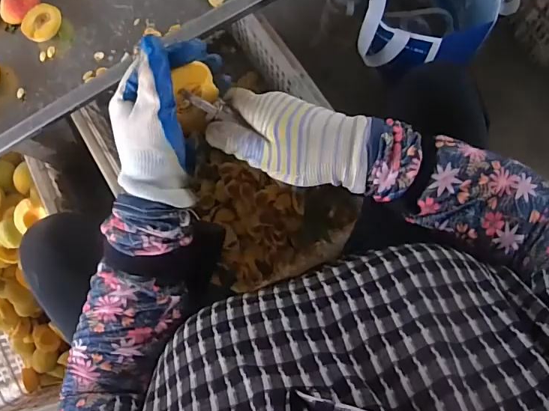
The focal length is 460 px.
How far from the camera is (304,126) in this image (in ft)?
1.19

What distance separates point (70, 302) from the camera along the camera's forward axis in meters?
0.45

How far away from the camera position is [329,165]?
367 mm

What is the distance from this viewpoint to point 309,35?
1017mm

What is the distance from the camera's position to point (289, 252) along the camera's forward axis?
2.891ft

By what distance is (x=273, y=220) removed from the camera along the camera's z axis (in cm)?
86.7

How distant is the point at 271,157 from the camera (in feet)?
1.21

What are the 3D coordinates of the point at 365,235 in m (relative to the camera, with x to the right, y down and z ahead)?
(0.120, 0.041, 0.597)

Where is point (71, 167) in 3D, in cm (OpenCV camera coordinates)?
(-38.7, -6.8, 82.8)

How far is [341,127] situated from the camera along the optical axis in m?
0.37

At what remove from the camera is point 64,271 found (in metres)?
0.45
